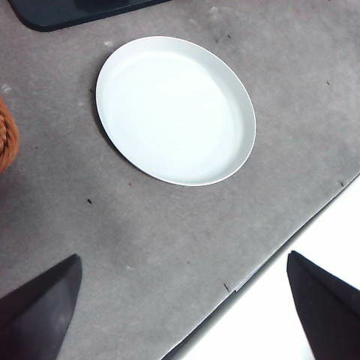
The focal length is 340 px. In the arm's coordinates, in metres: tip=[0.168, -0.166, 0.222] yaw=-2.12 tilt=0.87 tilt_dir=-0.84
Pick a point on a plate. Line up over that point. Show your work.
Plate: at (174, 109)
Spot straight below the gripper: (113, 314)
Error right in the picture ≈ 0.048 m
Error up in the picture ≈ 0.220 m
Picture right, in the arm's axes = (cos(yaw), sin(yaw)) = (cos(-2.12), sin(-2.12)) = (-0.522, -0.853)
Picture up, in the arm's axes = (-sin(yaw), cos(yaw)) = (0.853, -0.522)
Move = error right * picture right + error up * picture up = 0.048 * (-0.522, -0.853) + 0.220 * (0.853, -0.522) = (0.163, -0.156) m
Target = tip + move = (0.168, -0.166) + (0.163, -0.156) = (0.331, -0.322) m
Length of the move = sqrt(0.163^2 + (-0.156)^2) = 0.226 m
Lined up to begin with (within 0.02 m)? 0.226 >= 0.02, so no
